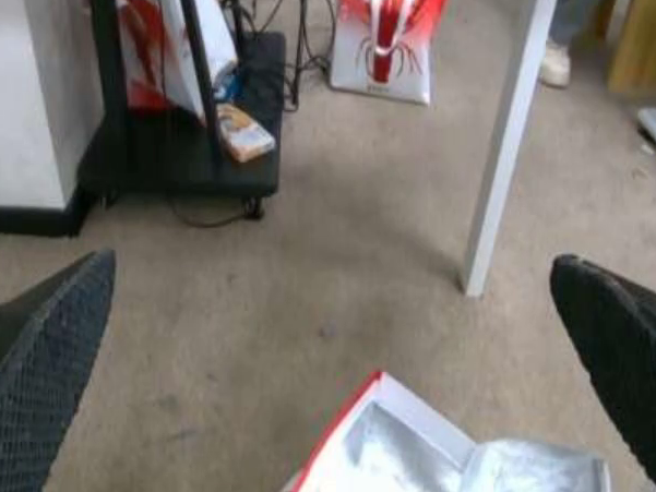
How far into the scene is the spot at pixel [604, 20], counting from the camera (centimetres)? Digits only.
199.0
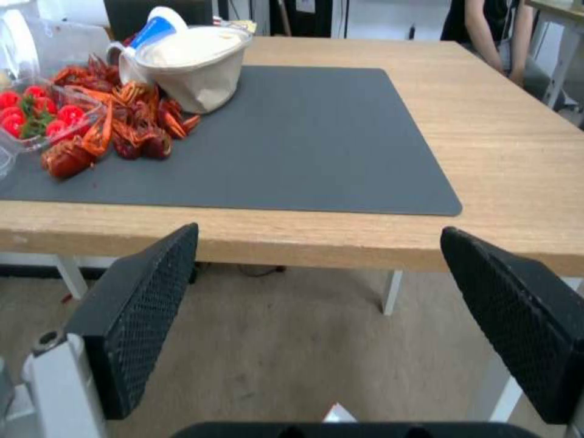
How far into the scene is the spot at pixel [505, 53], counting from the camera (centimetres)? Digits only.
159.9
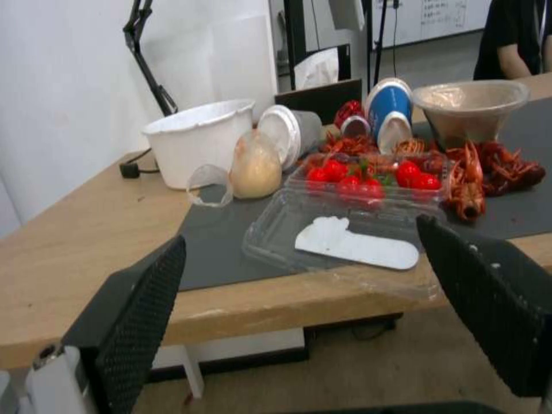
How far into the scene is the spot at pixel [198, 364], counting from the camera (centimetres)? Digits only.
110.6
